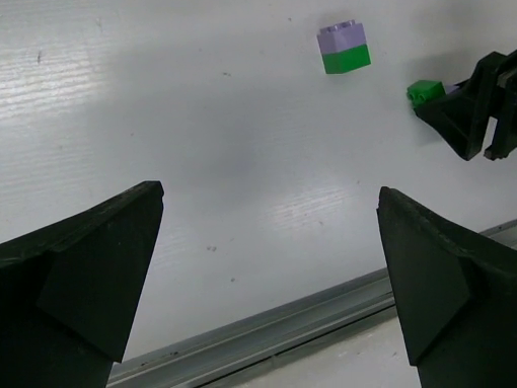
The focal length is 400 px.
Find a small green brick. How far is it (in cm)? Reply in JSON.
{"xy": [339, 63], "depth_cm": 35.7}
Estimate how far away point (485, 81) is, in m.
0.306
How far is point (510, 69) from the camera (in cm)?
30.1
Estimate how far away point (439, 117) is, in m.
0.385
